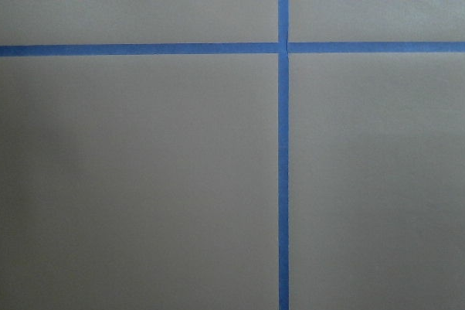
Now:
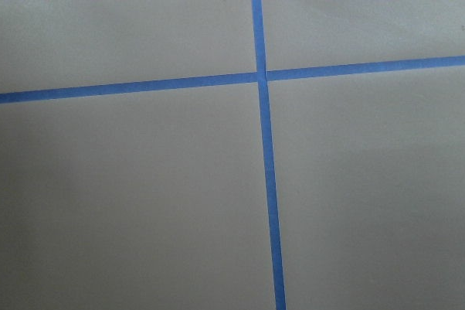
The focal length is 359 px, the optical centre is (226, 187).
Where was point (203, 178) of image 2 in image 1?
[214, 151]
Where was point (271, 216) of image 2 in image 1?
[281, 195]
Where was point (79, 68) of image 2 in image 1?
[89, 24]
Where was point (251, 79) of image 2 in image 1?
[271, 49]
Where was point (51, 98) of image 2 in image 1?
[57, 54]
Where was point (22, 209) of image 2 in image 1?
[22, 171]
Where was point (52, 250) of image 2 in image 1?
[52, 216]
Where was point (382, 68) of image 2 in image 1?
[410, 48]
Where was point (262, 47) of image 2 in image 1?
[285, 16]
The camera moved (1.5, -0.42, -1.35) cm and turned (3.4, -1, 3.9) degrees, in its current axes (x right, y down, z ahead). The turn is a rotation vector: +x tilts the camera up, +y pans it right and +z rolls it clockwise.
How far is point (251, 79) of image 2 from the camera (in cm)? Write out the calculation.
Same point in image 1: (271, 49)
Lens distortion: small
Without the rotation = (271, 49) rotated by (-3.4, 1, -3.9) degrees = (268, 70)
Parallax in x = 268 - 251 = 17 px
Pixels from centre = 268 - 226 = 42 px
Depth = (focal length * move right - pixels from centre * move ahead) / parallax = (359 * 1.5 - 42 * (-1.35)) / 17 = (538.5 - (-56.7)) / 17 = 595.2 / 17 = 35.0 cm
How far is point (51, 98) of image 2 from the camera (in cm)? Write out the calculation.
Same point in image 1: (57, 54)
Lens distortion: small
Without the rotation = (57, 54) rotated by (-3.4, 1, -3.9) degrees = (60, 90)
Parallax in x = 60 - 51 = 9 px, too small to triangulate
Depth ~ 35.6 cm
